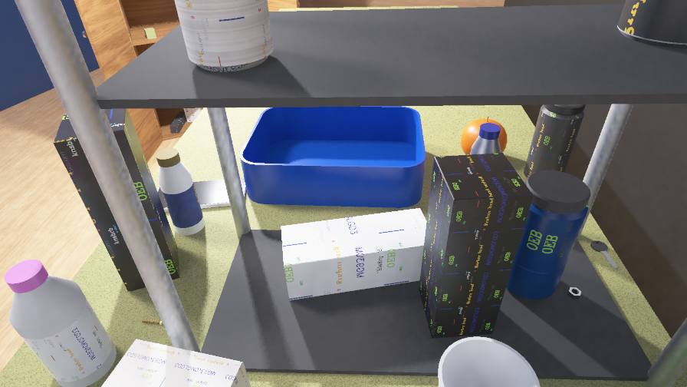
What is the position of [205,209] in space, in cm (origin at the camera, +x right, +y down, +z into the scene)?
(-22.9, 2.6, 69.6)

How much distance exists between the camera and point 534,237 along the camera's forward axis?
463 millimetres

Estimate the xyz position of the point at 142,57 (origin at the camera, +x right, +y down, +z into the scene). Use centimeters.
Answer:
(-16.2, -10.9, 33.9)

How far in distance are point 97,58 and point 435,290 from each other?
173.5 centimetres

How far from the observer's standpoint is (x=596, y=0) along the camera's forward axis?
1.025 meters

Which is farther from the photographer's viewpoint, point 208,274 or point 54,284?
point 208,274

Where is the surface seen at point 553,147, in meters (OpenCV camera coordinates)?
(0.335, -0.074, 0.670)

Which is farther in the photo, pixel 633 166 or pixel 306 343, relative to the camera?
pixel 633 166

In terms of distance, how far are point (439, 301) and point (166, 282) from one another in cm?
26.9

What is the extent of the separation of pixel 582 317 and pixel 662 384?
9.4cm

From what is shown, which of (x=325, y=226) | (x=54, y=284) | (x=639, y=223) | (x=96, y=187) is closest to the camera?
(x=54, y=284)

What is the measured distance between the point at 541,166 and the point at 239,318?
530mm

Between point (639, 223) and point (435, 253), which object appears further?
point (639, 223)

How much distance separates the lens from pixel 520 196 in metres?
0.363

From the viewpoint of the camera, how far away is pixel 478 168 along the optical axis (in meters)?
0.398

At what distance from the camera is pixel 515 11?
0.420 m

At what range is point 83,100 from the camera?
0.873 feet

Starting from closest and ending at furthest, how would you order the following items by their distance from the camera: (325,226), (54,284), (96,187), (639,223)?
(54,284), (96,187), (325,226), (639,223)

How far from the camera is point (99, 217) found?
1.586ft

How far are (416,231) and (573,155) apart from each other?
80.7 centimetres

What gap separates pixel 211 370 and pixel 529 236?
357 millimetres

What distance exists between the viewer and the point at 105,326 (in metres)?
0.514

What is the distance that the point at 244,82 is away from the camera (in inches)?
11.42
